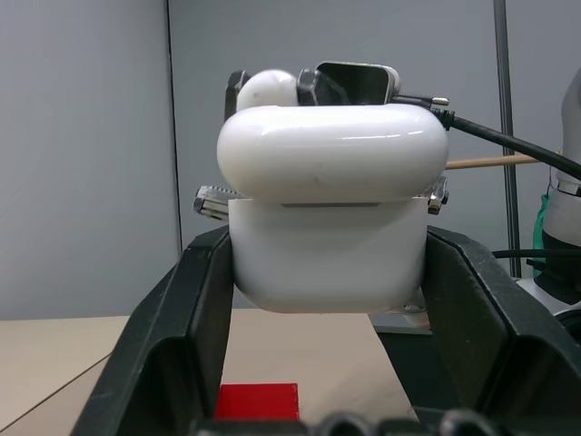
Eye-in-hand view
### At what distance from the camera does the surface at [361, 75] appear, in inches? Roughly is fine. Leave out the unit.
7

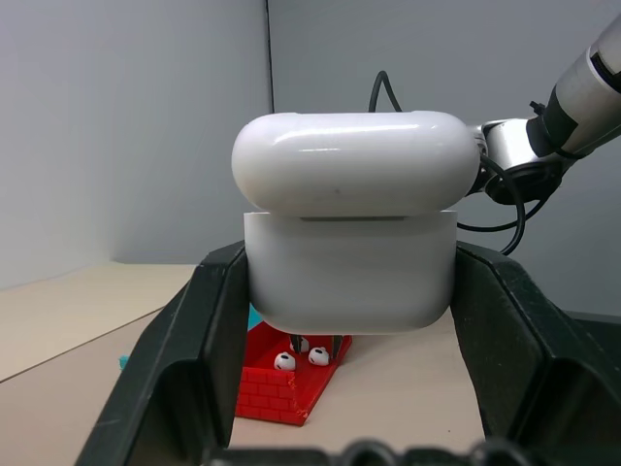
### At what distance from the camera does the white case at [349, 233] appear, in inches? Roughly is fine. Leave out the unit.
3

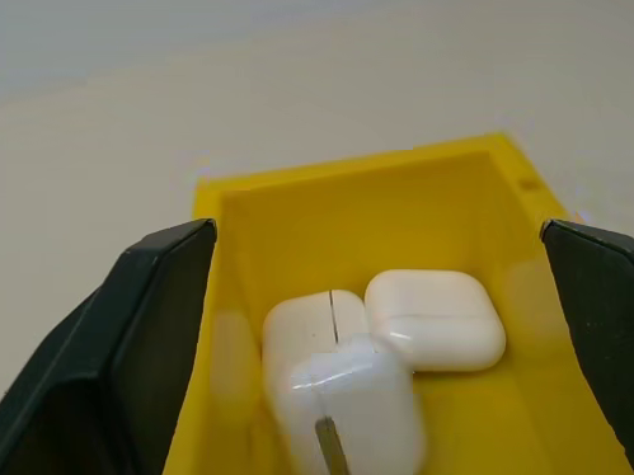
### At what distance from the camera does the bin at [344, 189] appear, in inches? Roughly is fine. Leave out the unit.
7

